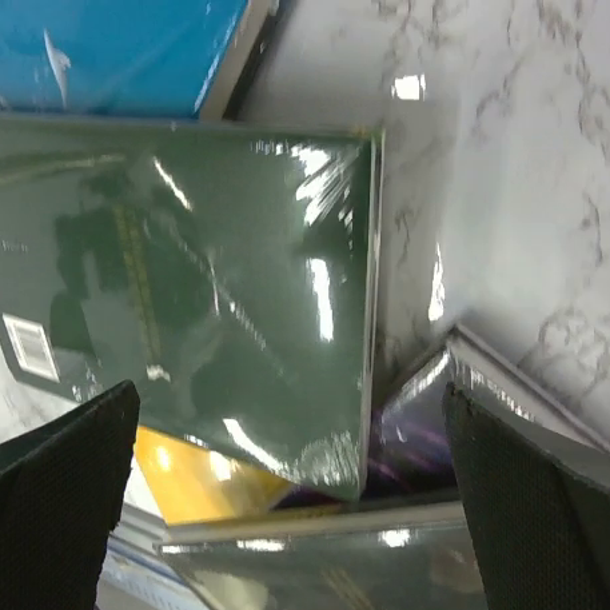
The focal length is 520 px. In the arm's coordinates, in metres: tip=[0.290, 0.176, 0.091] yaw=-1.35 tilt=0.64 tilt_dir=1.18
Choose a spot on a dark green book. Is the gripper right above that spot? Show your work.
Dark green book: pixel (191, 260)
Spot straight below the gripper: (351, 330)
Gap right in the picture ≈ -0.064 m
Gap up in the picture ≈ 0.014 m
Picture right, in the arm's axes = (cos(yaw), sin(yaw)) = (cos(-1.35), sin(-1.35)) = (0.219, -0.976)
Picture up, in the arm's axes = (-sin(yaw), cos(yaw)) = (0.976, 0.219)
Move = gap right × picture right + gap up × picture up = -0.064 × (0.219, -0.976) + 0.014 × (0.976, 0.219) = (0.000, 0.066) m
Target = tip + move = (0.290, 0.176) + (0.000, 0.066) = (0.290, 0.242) m
Length of the move = √(0.000² + 0.066²) = 0.066 m
Lined up (within 0.02 m)? 0.066 ≥ 0.02, so no
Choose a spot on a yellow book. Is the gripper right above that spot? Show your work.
Yellow book: pixel (196, 486)
Spot straight below the gripper: (351, 330)
Gap right in the picture ≈ -0.115 m
Gap up in the picture ≈ -0.167 m
Picture right, in the arm's axes = (cos(yaw), sin(yaw)) = (cos(-1.35), sin(-1.35)) = (0.219, -0.976)
Picture up, in the arm's axes = (-sin(yaw), cos(yaw)) = (0.976, 0.219)
Move = gap right × picture right + gap up × picture up = -0.115 × (0.219, -0.976) + (-0.167) × (0.976, 0.219) = (-0.188, 0.076) m
Target = tip + move = (0.290, 0.176) + (-0.188, 0.076) = (0.102, 0.252) m
Length of the move = √((-0.188)² + 0.076²) = 0.203 m
Lined up (within 0.02 m)? 0.203 ≥ 0.02, so no
